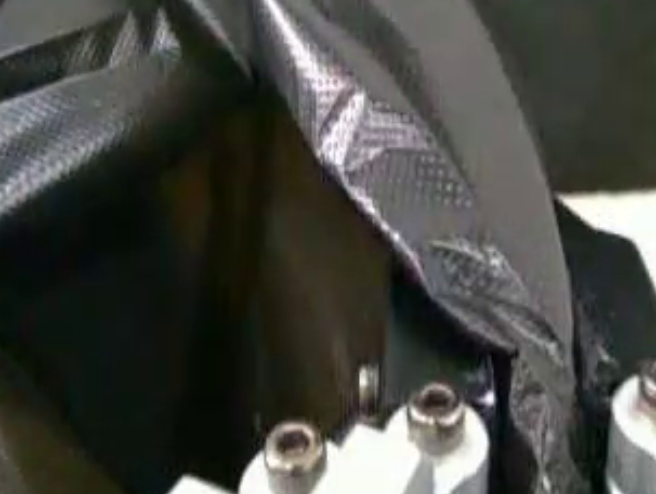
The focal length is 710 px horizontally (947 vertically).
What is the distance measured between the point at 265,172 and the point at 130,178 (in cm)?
2.4

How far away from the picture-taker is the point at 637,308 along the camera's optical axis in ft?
0.344

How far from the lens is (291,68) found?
0.107m

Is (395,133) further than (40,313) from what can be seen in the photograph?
No

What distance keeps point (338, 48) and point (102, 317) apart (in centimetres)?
6.9

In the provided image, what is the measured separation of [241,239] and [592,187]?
25.8 cm

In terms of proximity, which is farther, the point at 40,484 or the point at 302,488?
the point at 40,484

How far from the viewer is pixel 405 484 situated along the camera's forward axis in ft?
0.256

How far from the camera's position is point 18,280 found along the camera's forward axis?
0.457 feet

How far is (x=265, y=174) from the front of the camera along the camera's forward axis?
0.134 metres

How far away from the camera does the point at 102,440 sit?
153 millimetres

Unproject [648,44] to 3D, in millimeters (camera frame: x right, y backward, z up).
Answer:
(143, -298, 68)

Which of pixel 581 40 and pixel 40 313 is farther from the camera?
pixel 581 40

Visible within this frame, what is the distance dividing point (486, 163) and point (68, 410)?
94 millimetres

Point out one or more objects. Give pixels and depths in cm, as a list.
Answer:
- crinkled bag [146,150]: 12.9 cm

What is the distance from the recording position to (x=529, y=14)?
0.982ft

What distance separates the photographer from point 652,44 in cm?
29.8

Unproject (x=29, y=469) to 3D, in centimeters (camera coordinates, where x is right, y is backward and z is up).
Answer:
(-5.5, -13.8, -3.1)
